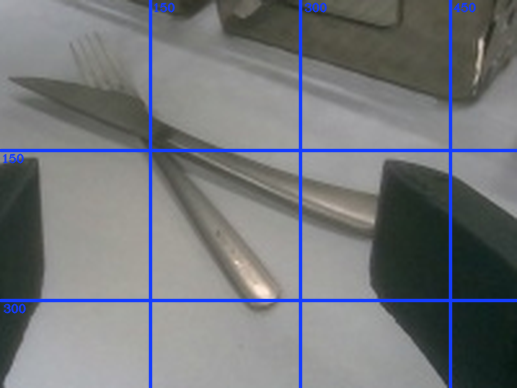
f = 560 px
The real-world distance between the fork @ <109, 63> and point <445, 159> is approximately 7.7 inches.
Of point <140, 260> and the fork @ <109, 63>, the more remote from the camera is the fork @ <109, 63>.
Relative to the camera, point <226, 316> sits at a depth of 8.2 inches.
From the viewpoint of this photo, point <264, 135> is 10.7 inches away.
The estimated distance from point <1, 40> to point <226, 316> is 11.0 inches.
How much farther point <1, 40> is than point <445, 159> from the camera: 4.8 inches.
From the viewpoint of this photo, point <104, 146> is 11.0 inches away.
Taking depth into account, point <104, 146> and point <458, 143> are 6.4 inches apart.
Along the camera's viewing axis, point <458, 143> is 10.0 inches out.
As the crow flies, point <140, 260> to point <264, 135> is 3.4 inches.
